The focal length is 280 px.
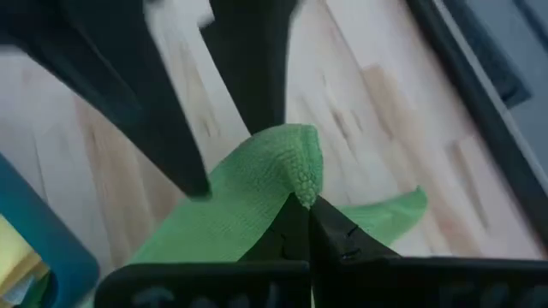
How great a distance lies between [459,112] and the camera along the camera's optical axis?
31.5 cm

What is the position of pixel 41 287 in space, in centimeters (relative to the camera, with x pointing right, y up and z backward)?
(-17.2, -9.8, -20.3)

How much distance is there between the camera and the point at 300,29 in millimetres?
327

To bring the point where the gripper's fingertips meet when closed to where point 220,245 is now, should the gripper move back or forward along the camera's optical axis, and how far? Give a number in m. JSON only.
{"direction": "forward", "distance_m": 0.039}

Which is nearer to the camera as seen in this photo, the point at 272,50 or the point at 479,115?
the point at 272,50

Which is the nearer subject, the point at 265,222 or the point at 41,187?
the point at 265,222

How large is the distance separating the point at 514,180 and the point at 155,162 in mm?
358

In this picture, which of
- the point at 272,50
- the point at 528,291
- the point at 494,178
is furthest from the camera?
the point at 494,178

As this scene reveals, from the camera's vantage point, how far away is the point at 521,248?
0.930ft

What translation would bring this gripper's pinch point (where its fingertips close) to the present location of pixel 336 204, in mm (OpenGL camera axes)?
(51, -31, -172)

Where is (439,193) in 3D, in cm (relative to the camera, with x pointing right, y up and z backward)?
(17.4, -4.1, -29.1)

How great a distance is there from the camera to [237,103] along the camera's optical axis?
13.2 centimetres

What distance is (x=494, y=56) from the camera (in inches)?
26.00

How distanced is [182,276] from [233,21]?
0.115 metres

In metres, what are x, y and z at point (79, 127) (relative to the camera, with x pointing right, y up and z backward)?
(-0.200, 0.029, -0.282)

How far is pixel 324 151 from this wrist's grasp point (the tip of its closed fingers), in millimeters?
191

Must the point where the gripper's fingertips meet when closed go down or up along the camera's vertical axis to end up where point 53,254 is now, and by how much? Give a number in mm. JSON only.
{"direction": "down", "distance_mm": 56}

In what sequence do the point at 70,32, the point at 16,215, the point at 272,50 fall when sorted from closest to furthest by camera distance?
the point at 70,32 → the point at 272,50 → the point at 16,215

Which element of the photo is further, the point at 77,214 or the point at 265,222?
the point at 77,214

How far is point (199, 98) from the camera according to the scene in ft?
0.979

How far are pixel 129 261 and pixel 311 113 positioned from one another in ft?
0.754

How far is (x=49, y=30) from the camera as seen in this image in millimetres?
75

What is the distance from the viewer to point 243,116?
0.431 feet

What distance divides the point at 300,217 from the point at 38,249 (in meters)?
0.216

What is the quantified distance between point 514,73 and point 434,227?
61.0 centimetres

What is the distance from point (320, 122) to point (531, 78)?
0.741 m

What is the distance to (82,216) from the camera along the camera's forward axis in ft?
0.860
